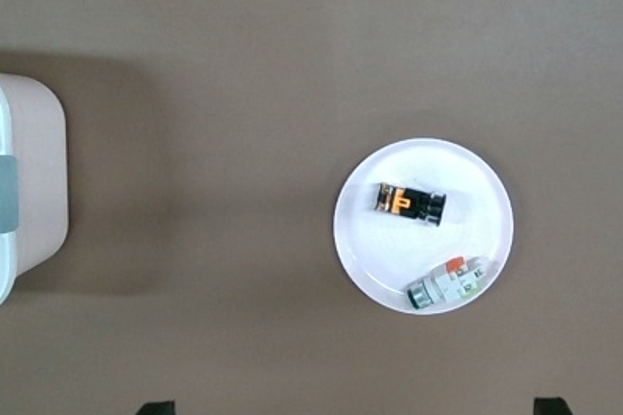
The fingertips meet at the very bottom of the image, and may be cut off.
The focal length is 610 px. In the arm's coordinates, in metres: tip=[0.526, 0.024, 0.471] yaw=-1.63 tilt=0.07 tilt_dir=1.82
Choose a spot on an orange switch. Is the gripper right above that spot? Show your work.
Orange switch: pixel (412, 204)
Going straight down, the gripper lands at: (408, 188)
Offset right in the image: about 0.004 m
Offset up in the image: about -0.016 m
Image right, in the arm's axes = (cos(yaw), sin(yaw)) = (cos(-1.63), sin(-1.63)) = (-0.059, -0.998)
Image up, in the arm's axes = (-sin(yaw), cos(yaw)) = (0.998, -0.059)
Move = offset right * image right + offset up * image up = 0.004 * (-0.059, -0.998) + (-0.016) * (0.998, -0.059) = (-0.016, -0.003) m
New position = tip + move = (0.526, 0.024) + (-0.016, -0.003) = (0.510, 0.021) m
Length of the move = sqrt((-0.016)^2 + (-0.003)^2) = 0.016 m
Lined up (within 0.02 m)? 0.016 < 0.02, so yes
